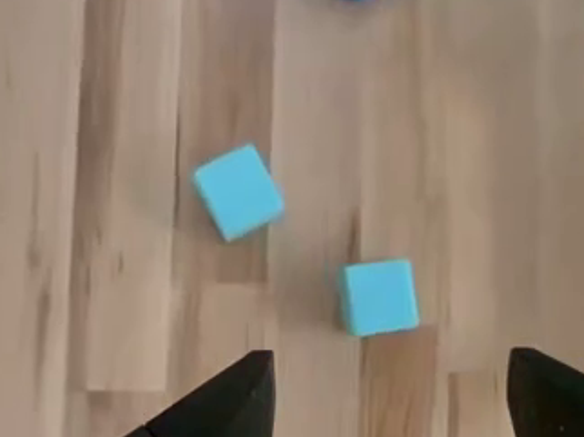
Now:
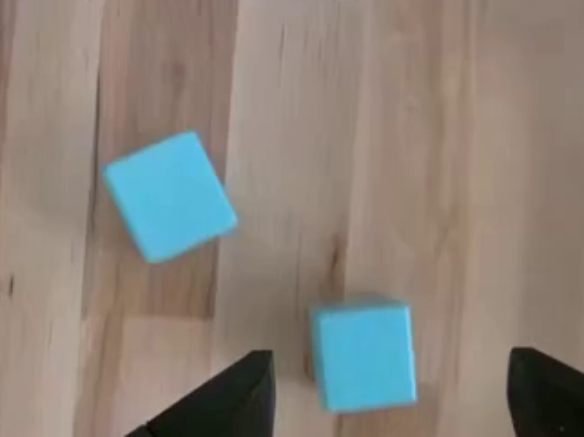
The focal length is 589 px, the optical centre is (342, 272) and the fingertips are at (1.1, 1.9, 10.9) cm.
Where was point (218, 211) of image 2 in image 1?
[270, 199]
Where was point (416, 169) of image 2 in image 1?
[408, 167]
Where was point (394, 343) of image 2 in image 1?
[400, 289]
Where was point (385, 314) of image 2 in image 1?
[392, 267]
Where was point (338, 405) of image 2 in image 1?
[363, 332]
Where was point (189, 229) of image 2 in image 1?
[252, 212]
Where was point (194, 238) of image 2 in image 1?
[257, 219]
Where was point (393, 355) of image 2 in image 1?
[400, 294]
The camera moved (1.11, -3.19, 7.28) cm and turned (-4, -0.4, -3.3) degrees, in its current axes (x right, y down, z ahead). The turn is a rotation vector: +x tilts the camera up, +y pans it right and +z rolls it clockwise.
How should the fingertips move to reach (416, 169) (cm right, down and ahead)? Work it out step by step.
Same point in image 1: (408, 167)
Lens distortion: small
Corrected for the turn = (408, 167) rotated by (4, 0.4, 3.3) degrees = (420, 128)
Disparity in y = 128 - 169 = -41 px
Pixels from centre = 128 - 272 = -144 px
Depth = (focal length * move down - pixels from centre * move ahead) / disparity = (589 * (-3.19) - (-144) * 7.28) / (-41) = (-1878.91 - (-1048.32)) / (-41) = -830.59 / (-41) = 20.3 cm
Right of the camera = (x - centre x) * depth / focal length = (416 - 342) * 20.3 / 589 = 2.6 cm
Down from the camera = (y - centre y) * depth / focal length = (169 - 272) * 20.3 / 589 = -3.5 cm
Offset = (right, down, depth) - fingertips = (2.6, -3.5, 20.3) - (1.1, 1.9, 10.9) = (1.5, -5.4, 9.4) cm
Between the fingers? no
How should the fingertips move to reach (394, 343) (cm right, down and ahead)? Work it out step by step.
Same point in image 1: (400, 289)
Lens distortion: small
Corrected for the turn = (400, 289) rotated by (4, 0.4, 3.3) degrees = (404, 251)
Disparity in y = 251 - 343 = -92 px
Pixels from centre = 251 - 272 = -21 px
Depth = (focal length * move down - pixels from centre * move ahead) / disparity = (589 * (-3.19) - (-21) * 7.28) / (-92) = (-1878.91 - (-152.88)) / (-92) = -1726.03 / (-92) = 18.8 cm
Right of the camera = (x - centre x) * depth / focal length = (394 - 342) * 18.8 / 589 = 1.7 cm
Down from the camera = (y - centre y) * depth / focal length = (343 - 272) * 18.8 / 589 = 2.3 cm
Offset = (right, down, depth) - fingertips = (1.7, 2.3, 18.8) - (1.1, 1.9, 10.9) = (0.6, 0.4, 7.9) cm
Between the fingers? no
